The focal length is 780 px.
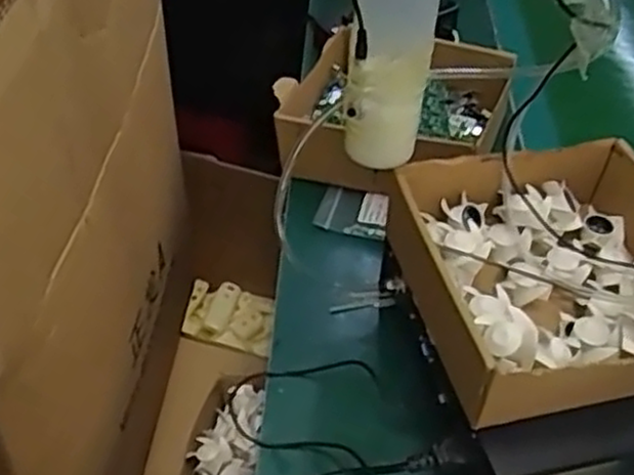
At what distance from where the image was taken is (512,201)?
0.62 m

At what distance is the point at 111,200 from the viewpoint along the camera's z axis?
0.62m

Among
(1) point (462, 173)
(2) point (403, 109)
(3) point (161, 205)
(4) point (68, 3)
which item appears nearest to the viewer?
(4) point (68, 3)

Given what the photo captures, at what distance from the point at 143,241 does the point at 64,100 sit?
240 millimetres

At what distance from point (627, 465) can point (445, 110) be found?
1.387 feet

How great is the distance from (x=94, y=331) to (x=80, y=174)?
12.9 cm

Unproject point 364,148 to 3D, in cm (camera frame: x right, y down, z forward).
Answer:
(3.4, -6.4, 56.5)

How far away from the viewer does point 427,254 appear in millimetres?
539

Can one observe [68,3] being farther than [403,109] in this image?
No

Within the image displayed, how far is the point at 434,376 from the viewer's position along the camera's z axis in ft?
1.95

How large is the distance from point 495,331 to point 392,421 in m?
0.13

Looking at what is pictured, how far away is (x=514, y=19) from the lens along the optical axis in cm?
119.3

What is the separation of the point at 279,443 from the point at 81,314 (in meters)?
0.17

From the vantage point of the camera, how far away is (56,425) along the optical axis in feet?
1.81

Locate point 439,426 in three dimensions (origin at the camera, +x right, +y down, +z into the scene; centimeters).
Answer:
(9.2, 14.1, 57.8)

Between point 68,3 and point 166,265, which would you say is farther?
point 166,265

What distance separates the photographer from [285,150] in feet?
2.57

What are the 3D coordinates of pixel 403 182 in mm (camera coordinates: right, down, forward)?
(66, -42, 592)

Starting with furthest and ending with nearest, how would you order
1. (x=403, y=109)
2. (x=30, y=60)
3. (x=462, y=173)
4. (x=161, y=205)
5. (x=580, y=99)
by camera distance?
(x=580, y=99)
(x=161, y=205)
(x=462, y=173)
(x=403, y=109)
(x=30, y=60)

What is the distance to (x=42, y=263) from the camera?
0.49 metres

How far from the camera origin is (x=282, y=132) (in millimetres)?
773

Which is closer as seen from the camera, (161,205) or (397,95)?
(397,95)

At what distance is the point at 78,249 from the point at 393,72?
255mm
